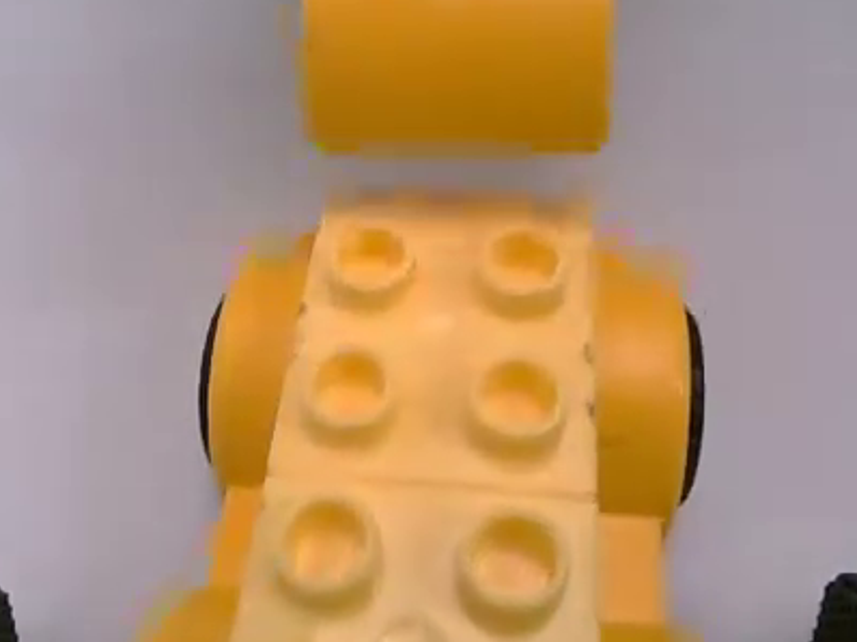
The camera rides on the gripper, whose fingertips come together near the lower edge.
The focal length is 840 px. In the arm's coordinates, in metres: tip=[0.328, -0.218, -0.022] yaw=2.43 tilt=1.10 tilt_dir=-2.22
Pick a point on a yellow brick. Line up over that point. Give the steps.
Yellow brick: pixel (410, 617)
Spot straight below the gripper: (416, 627)
Offset right in the picture ≈ 0.002 m
Offset up in the picture ≈ -0.006 m
Picture right, in the arm's axes = (cos(yaw), sin(yaw)) = (cos(2.43), sin(2.43)) = (-0.757, 0.653)
Picture up, in the arm's axes = (-sin(yaw), cos(yaw)) = (-0.653, -0.757)
Move = offset right × picture right + offset up × picture up = 0.002 × (-0.757, 0.653) + (-0.006) × (-0.653, -0.757) = (0.002, 0.006) m
New position = tip + move = (0.328, -0.218) + (0.002, 0.006) = (0.330, -0.212) m
Length of the move = √(0.002² + 0.006²) = 0.006 m
Already lined up (within 0.02 m)? 0.006 < 0.02, so yes
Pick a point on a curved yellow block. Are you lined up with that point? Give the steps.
Curved yellow block: pixel (640, 313)
Spot straight below the gripper: (416, 627)
Offset right in the picture ≈ 0.028 m
Offset up in the picture ≈ 0.030 m
Picture right, in the arm's axes = (cos(yaw), sin(yaw)) = (cos(2.43), sin(2.43)) = (-0.757, 0.653)
Picture up, in the arm's axes = (-sin(yaw), cos(yaw)) = (-0.653, -0.757)
Move = offset right × picture right + offset up × picture up = 0.028 × (-0.757, 0.653) + 0.030 × (-0.653, -0.757) = (-0.041, -0.004) m
New position = tip + move = (0.328, -0.218) + (-0.041, -0.004) = (0.287, -0.222) m
Length of the move = √((-0.041)² + (-0.004)²) = 0.041 m
Lined up (within 0.02 m)? 0.041 ≥ 0.02, so no
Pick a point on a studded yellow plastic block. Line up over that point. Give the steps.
Studded yellow plastic block: pixel (444, 367)
Spot straight below the gripper: (416, 627)
Offset right in the picture ≈ 0.006 m
Offset up in the picture ≈ 0.019 m
Picture right, in the arm's axes = (cos(yaw), sin(yaw)) = (cos(2.43), sin(2.43)) = (-0.757, 0.653)
Picture up, in the arm's axes = (-sin(yaw), cos(yaw)) = (-0.653, -0.757)
Move = offset right × picture right + offset up × picture up = 0.006 × (-0.757, 0.653) + 0.019 × (-0.653, -0.757) = (-0.017, -0.010) m
New position = tip + move = (0.328, -0.218) + (-0.017, -0.010) = (0.311, -0.228) m
Length of the move = √((-0.017)² + (-0.010)²) = 0.01972 m
Already lined up (within 0.02 m)? 0.01972 < 0.02, so yes
